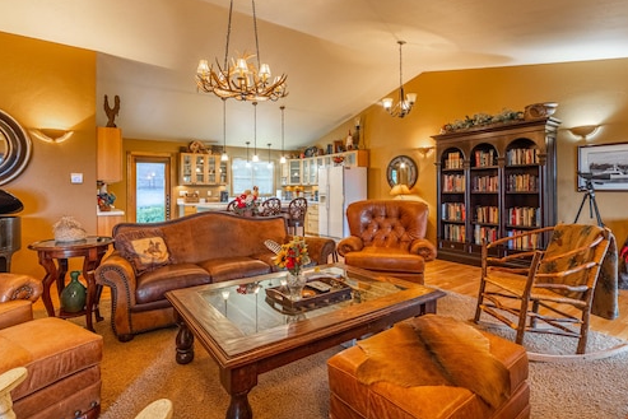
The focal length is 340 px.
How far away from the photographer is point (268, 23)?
4.15 metres

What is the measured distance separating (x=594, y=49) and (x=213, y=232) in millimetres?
4541

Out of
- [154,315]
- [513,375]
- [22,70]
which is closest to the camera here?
[513,375]

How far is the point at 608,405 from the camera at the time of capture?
6.22ft

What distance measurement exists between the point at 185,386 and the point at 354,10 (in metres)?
3.48

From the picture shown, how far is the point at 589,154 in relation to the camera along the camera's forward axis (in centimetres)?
434

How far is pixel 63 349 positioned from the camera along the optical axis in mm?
1522

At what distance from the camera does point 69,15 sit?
3.37m

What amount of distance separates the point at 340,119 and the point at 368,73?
5.97 ft

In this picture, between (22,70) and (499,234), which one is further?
(499,234)

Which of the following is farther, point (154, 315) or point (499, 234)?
point (499, 234)

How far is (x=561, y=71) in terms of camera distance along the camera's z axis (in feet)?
14.7

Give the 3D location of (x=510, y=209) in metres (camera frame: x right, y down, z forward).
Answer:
(2.76, -0.02, 4.90)

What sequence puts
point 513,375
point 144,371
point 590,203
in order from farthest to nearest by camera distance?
1. point 590,203
2. point 144,371
3. point 513,375

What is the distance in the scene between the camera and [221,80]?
133 inches

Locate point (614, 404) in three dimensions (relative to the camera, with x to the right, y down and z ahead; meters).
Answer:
(1.58, 1.02, 1.90)

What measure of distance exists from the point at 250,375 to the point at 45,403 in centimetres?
92

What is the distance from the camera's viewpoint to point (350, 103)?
22.6 ft

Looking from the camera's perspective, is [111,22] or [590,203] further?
[590,203]

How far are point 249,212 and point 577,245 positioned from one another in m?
3.99

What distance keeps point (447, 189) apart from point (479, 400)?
472 centimetres

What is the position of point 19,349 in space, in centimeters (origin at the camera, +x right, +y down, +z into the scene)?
(-131, 62, 147)

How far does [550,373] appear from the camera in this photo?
2.20 metres
